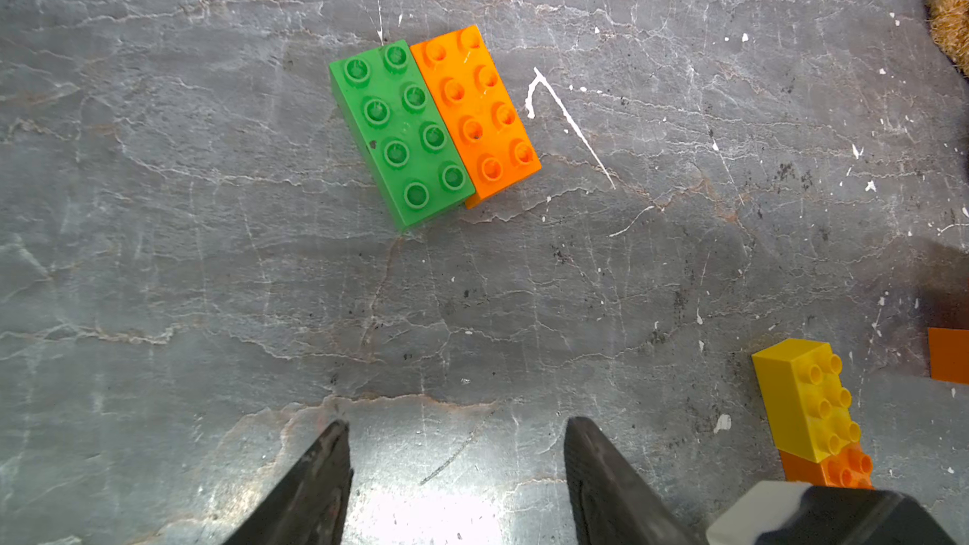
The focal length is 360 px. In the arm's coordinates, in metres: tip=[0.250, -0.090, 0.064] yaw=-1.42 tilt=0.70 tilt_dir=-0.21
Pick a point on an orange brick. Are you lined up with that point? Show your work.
Orange brick: pixel (842, 470)
Spot straight below the gripper: (423, 400)
Offset right in the picture ≈ 0.202 m
Offset up in the picture ≈ -0.039 m
Picture right, in the arm's axes = (cos(yaw), sin(yaw)) = (cos(-1.42), sin(-1.42)) = (0.150, -0.989)
Picture up, in the arm's axes = (-sin(yaw), cos(yaw)) = (0.989, 0.150)
Move = offset right × picture right + offset up × picture up = 0.202 × (0.150, -0.989) + (-0.039) × (0.989, 0.150) = (-0.008, -0.206) m
Target = tip + move = (0.250, -0.090) + (-0.008, -0.206) = (0.242, -0.296) m
Length of the move = √((-0.008)² + (-0.206)²) = 0.206 m
Lined up (within 0.02 m)? 0.206 ≥ 0.02, so no
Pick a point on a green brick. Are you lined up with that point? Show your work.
Green brick: pixel (384, 100)
Spot straight below the gripper: (423, 400)
Offset right in the picture ≈ -0.021 m
Offset up in the picture ≈ 0.106 m
Picture right, in the arm's axes = (cos(yaw), sin(yaw)) = (cos(-1.42), sin(-1.42)) = (0.150, -0.989)
Picture up, in the arm's axes = (-sin(yaw), cos(yaw)) = (0.989, 0.150)
Move = offset right × picture right + offset up × picture up = -0.021 × (0.150, -0.989) + 0.106 × (0.989, 0.150) = (0.102, 0.037) m
Target = tip + move = (0.250, -0.090) + (0.102, 0.037) = (0.352, -0.053) m
Length of the move = √(0.102² + 0.037²) = 0.109 m
Lined up (within 0.02 m)? 0.109 ≥ 0.02, so no
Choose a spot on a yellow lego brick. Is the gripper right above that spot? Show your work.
Yellow lego brick: pixel (806, 397)
Spot straight below the gripper: (423, 400)
Offset right in the picture ≈ 0.189 m
Offset up in the picture ≈ -0.006 m
Picture right, in the arm's axes = (cos(yaw), sin(yaw)) = (cos(-1.42), sin(-1.42)) = (0.150, -0.989)
Picture up, in the arm's axes = (-sin(yaw), cos(yaw)) = (0.989, 0.150)
Move = offset right × picture right + offset up × picture up = 0.189 × (0.150, -0.989) + (-0.006) × (0.989, 0.150) = (0.022, -0.188) m
Target = tip + move = (0.250, -0.090) + (0.022, -0.188) = (0.272, -0.278) m
Length of the move = √(0.022² + (-0.188)²) = 0.189 m
Lined up (within 0.02 m)? 0.189 ≥ 0.02, so no
